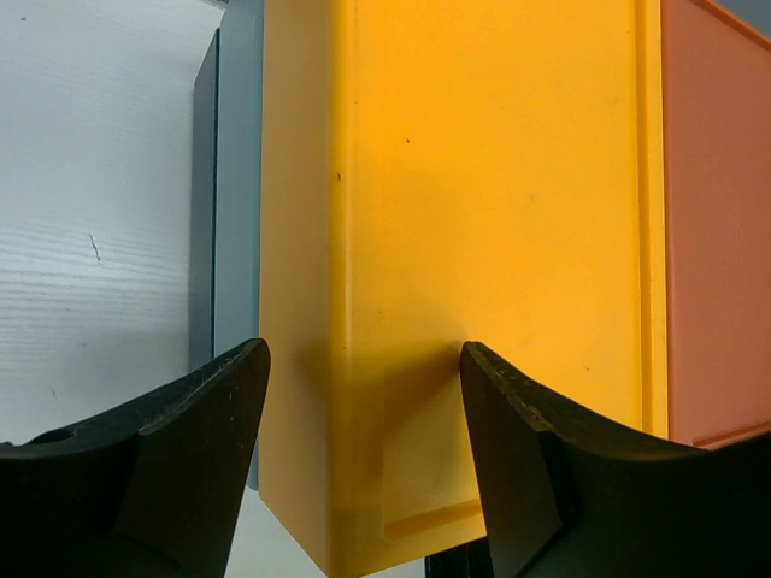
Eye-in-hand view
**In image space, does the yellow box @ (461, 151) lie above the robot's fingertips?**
yes

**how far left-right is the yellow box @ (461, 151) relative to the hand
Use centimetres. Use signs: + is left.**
-3.1

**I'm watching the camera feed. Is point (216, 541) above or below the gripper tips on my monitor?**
below

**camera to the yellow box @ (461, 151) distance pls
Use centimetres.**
15.0

